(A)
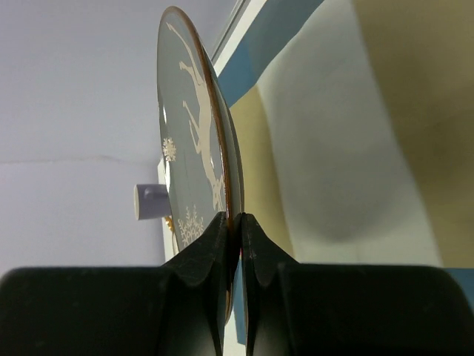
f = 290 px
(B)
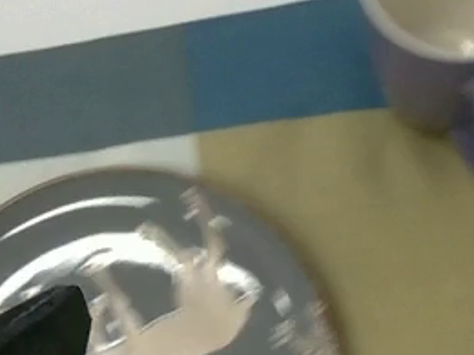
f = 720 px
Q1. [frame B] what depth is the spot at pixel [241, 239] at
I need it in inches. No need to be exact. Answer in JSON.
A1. {"answer_in": 13}

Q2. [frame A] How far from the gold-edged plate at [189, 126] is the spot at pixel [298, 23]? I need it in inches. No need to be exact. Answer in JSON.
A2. {"answer_in": 5}

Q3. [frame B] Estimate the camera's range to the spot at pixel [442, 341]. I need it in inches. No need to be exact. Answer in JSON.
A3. {"answer_in": 13}

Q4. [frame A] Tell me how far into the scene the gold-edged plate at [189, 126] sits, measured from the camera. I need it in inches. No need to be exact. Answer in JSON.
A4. {"answer_in": 9}

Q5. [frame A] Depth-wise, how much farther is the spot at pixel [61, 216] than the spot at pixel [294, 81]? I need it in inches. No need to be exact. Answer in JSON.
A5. {"answer_in": 24}

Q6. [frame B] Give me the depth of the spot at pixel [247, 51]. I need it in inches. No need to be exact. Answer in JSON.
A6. {"answer_in": 15}

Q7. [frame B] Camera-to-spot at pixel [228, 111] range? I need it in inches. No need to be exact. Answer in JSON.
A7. {"answer_in": 15}

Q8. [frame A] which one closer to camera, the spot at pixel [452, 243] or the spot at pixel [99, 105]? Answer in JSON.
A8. {"answer": "spot at pixel [452, 243]"}

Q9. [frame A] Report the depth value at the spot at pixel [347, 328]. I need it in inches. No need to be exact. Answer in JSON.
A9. {"answer_in": 1}

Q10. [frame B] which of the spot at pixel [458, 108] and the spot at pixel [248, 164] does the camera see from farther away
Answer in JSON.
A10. {"answer": "spot at pixel [248, 164]"}

